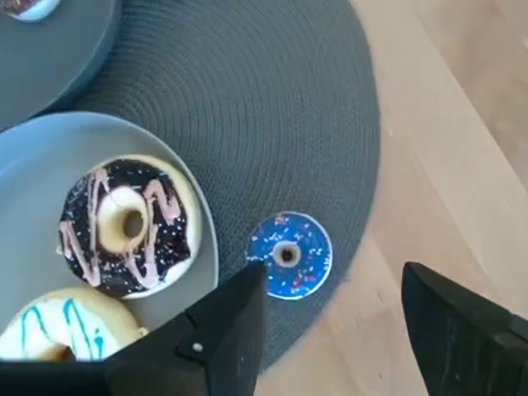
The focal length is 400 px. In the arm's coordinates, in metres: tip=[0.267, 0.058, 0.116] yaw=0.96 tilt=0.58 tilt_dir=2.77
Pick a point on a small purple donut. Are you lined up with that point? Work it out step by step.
Small purple donut: pixel (289, 254)
Going straight down, the gripper lands at: (354, 295)
Offset right in the image ≈ -0.035 m
Offset up in the image ≈ 0.023 m
Image right, in the arm's axes = (cos(yaw), sin(yaw)) = (cos(0.96), sin(0.96)) = (0.574, 0.819)
Image up, in the arm's axes = (-sin(yaw), cos(yaw)) = (-0.819, 0.574)
Move = offset right * image right + offset up * image up = -0.035 * (0.574, 0.819) + 0.023 * (-0.819, 0.574) = (-0.039, -0.015) m
New position = tip + move = (0.267, 0.058) + (-0.039, -0.015) = (0.228, 0.043) m
Distance to move = sqrt((-0.039)^2 + (-0.015)^2) = 0.042 m
Lined up (within 0.02 m)? 0.042 >= 0.02, so no
